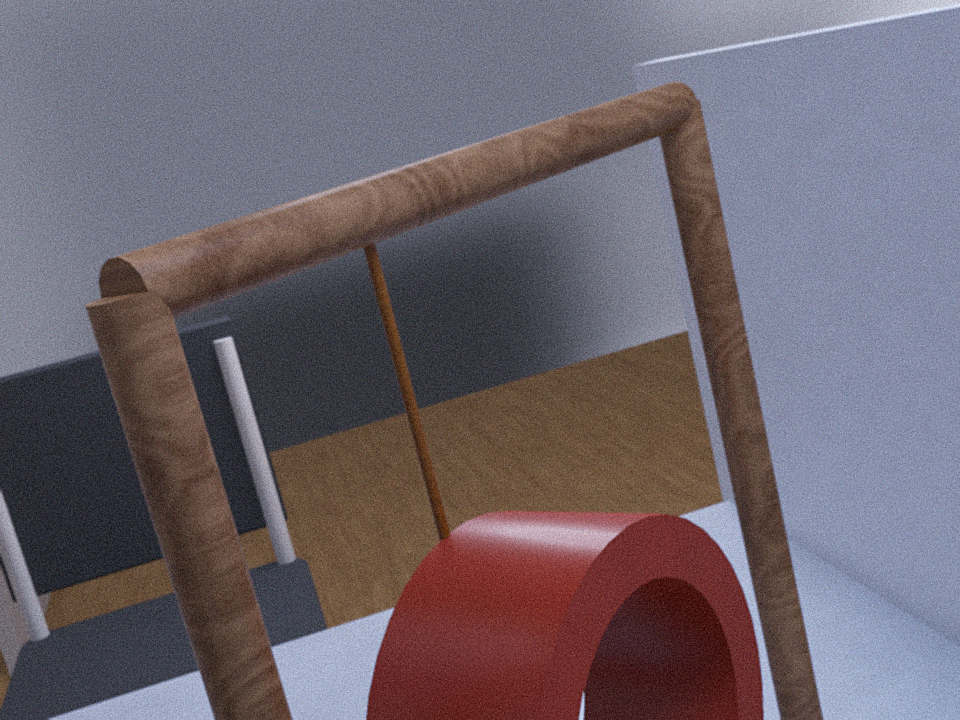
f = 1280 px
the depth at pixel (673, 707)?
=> Somewhere near 0.346 metres.
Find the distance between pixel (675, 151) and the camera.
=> That's 0.416 metres.
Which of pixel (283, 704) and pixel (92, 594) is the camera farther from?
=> It would be pixel (92, 594).
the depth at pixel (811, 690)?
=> Depth: 0.458 metres.
